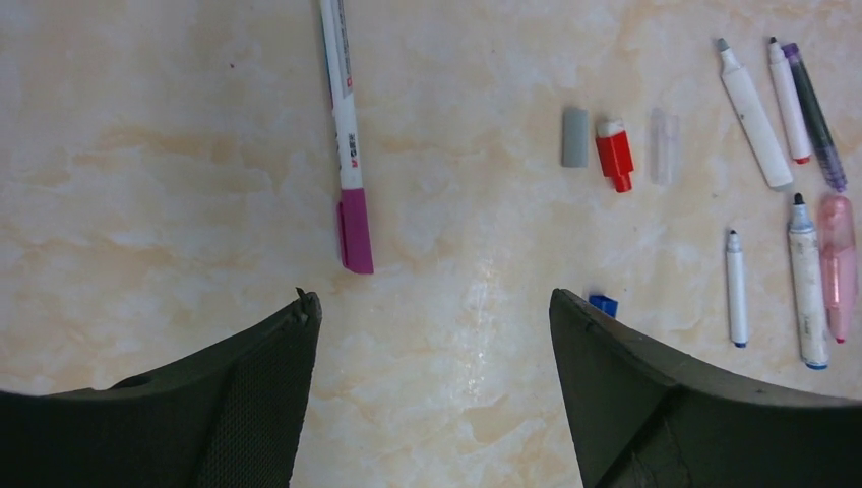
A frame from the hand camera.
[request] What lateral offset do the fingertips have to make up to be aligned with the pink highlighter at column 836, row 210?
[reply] Right by 28 cm
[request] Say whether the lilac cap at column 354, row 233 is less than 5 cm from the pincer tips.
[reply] No
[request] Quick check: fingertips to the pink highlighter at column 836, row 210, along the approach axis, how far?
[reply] 13 cm
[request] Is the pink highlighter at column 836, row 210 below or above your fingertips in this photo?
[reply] Above
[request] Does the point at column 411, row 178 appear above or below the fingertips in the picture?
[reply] Above
